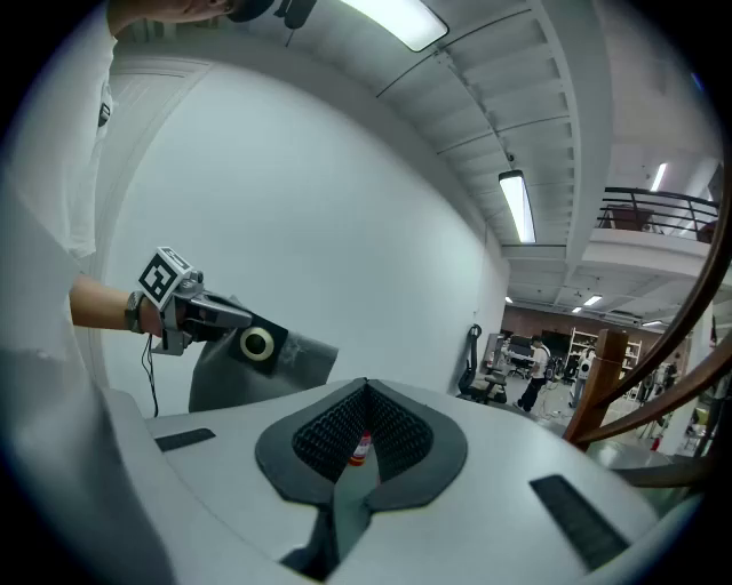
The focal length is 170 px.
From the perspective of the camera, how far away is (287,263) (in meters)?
0.71

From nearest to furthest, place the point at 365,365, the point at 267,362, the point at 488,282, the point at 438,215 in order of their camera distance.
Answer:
1. the point at 267,362
2. the point at 365,365
3. the point at 438,215
4. the point at 488,282

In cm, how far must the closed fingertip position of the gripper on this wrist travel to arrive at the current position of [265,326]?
25.6

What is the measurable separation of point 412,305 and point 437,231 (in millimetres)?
650

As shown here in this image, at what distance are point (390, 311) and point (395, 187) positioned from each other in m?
0.80

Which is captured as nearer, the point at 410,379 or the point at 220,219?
the point at 220,219

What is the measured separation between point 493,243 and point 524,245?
69.3cm

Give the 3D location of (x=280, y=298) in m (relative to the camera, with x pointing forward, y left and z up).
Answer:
(0.710, 0.384, -0.026)

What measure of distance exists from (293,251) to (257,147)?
1.669ft

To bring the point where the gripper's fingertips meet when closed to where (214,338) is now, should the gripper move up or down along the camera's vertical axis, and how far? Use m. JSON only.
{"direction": "down", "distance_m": 0.032}

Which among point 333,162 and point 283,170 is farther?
point 333,162

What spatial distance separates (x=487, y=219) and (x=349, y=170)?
2.12 metres

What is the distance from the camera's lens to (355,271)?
911 millimetres

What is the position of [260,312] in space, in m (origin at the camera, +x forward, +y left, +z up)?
(0.665, 0.462, -0.084)

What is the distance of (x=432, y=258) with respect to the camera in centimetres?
130.6

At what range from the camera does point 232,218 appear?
553mm

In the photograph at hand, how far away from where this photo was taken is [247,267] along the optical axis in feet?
2.02

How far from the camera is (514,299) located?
5.39m

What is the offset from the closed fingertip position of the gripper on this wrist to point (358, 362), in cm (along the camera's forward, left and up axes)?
(88.7, 5.2, -36.8)

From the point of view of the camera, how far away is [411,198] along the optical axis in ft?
3.60

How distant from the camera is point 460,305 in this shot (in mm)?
1697

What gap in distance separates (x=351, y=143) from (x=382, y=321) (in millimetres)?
1076

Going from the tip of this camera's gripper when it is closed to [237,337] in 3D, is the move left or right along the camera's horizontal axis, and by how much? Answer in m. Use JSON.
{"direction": "left", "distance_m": 0.232}

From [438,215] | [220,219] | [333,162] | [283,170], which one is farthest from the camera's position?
[438,215]

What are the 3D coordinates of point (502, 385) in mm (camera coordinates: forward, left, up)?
(1371, -1367, -948)

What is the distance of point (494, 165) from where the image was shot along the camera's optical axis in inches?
44.32

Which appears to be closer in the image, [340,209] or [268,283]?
[268,283]
